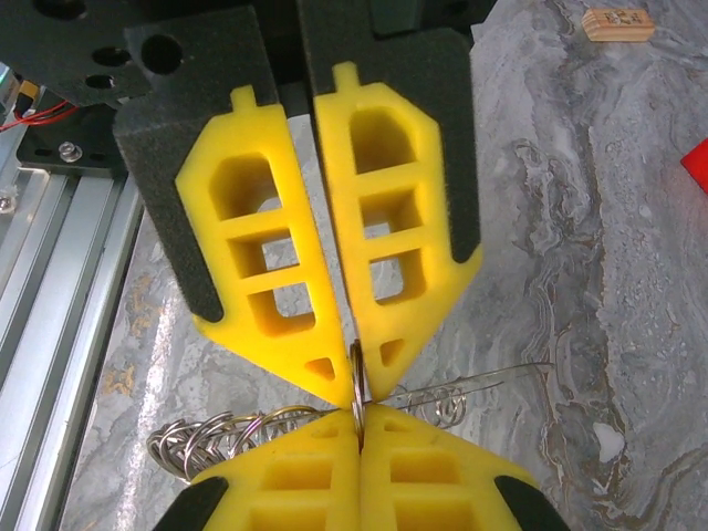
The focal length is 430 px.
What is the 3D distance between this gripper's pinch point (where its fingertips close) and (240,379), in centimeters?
16.7

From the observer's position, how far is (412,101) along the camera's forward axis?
0.230 ft

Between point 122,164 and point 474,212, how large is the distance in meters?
0.281

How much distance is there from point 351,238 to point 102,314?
0.234 meters

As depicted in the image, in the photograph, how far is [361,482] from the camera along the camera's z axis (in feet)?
0.204

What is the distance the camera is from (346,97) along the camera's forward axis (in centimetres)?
6.9

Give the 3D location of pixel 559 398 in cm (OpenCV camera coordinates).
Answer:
(12.3, 8.0, 25.9)

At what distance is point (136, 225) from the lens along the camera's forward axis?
0.282m

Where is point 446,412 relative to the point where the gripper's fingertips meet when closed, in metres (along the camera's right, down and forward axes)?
(0.051, 0.049, 0.154)

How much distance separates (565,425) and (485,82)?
28.0 cm

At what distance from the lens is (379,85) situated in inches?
2.70

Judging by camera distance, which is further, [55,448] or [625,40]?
[625,40]

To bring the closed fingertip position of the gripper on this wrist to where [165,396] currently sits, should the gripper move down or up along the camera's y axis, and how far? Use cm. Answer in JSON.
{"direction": "down", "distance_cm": 3.6}

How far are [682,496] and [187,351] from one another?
0.292 meters

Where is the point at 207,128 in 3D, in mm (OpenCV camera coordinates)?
(-23, -22, 68)

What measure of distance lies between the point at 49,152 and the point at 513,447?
0.348m

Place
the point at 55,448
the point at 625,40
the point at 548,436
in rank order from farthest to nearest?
1. the point at 625,40
2. the point at 548,436
3. the point at 55,448

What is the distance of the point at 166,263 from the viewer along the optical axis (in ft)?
0.885

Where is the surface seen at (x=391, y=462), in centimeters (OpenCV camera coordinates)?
(0.6, 3.2, 7.0)

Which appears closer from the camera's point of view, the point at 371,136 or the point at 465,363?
the point at 371,136

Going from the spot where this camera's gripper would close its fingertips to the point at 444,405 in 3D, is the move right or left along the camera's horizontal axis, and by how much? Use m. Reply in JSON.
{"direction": "right", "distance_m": 0.050}

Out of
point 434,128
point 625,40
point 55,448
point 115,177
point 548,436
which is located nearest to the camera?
point 434,128

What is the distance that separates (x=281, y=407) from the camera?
240mm

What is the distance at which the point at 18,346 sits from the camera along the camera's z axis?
0.241 meters

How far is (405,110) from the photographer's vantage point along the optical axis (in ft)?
0.231

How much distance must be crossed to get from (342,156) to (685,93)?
466 millimetres

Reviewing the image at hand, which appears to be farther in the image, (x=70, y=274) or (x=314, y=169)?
(x=314, y=169)
